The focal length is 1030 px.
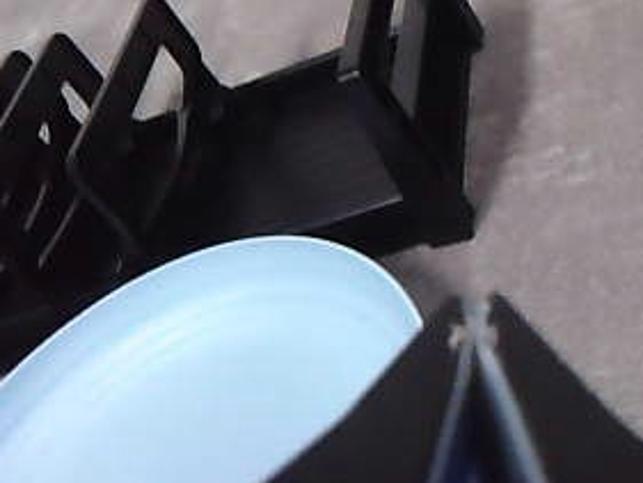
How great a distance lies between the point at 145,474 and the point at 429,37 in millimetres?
180

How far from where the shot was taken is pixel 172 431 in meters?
0.369

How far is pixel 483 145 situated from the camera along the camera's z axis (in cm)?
37.5

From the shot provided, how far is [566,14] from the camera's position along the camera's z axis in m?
0.399

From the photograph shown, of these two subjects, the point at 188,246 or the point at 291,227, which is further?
the point at 188,246

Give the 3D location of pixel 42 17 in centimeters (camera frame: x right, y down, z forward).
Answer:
(-18.1, -14.8, 69.8)

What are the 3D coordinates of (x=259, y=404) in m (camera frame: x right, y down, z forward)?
(-0.019, 0.053, 0.353)

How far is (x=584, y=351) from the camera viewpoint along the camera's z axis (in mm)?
293

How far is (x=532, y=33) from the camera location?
403mm

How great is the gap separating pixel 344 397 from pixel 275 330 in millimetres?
43

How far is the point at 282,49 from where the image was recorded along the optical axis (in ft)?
1.658

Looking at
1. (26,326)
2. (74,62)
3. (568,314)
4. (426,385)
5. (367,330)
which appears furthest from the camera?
(74,62)

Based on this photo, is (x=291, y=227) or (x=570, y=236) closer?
(x=570, y=236)

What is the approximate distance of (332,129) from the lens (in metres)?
0.424

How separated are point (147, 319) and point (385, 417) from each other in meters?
0.301

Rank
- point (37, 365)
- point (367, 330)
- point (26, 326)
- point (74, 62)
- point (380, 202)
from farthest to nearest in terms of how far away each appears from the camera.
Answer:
point (74, 62) → point (26, 326) → point (37, 365) → point (380, 202) → point (367, 330)

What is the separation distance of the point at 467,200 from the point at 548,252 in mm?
42

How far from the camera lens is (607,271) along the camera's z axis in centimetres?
30.6

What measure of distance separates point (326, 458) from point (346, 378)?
0.247 meters

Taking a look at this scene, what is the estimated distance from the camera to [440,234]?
0.351 m

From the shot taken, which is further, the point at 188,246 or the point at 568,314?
the point at 188,246

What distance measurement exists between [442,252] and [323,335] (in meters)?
0.048

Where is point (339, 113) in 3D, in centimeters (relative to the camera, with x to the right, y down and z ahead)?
(0.7, -5.3, 42.9)
